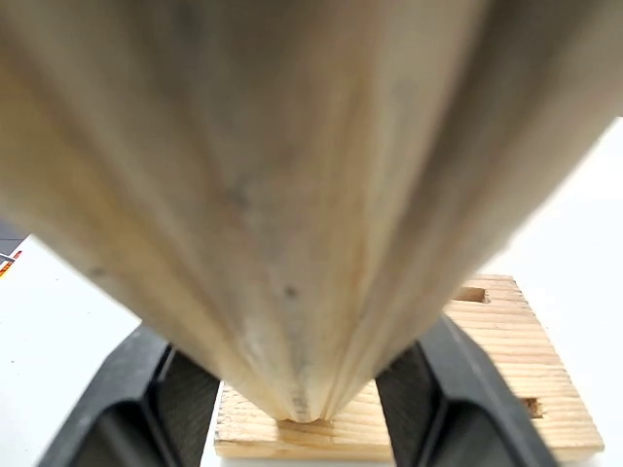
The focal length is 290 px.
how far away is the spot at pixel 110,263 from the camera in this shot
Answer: The range from the camera to the spot at pixel 110,263 is 4.7 cm.
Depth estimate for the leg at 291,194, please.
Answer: The leg at 291,194 has a depth from the camera of 3.9 cm.
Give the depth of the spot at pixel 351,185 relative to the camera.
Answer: The z-distance from the camera to the spot at pixel 351,185 is 3.9 cm.
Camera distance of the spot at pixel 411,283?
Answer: The distance between the lens and the spot at pixel 411,283 is 5.2 cm.
